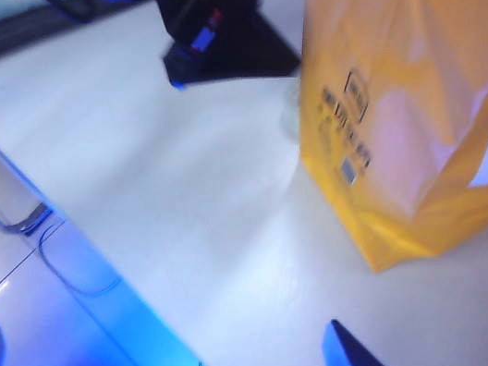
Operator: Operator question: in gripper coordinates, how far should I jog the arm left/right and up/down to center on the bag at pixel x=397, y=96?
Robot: Right: 7.8 cm and up: 2.2 cm.
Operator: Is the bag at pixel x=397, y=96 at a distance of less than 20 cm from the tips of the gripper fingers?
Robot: Yep.
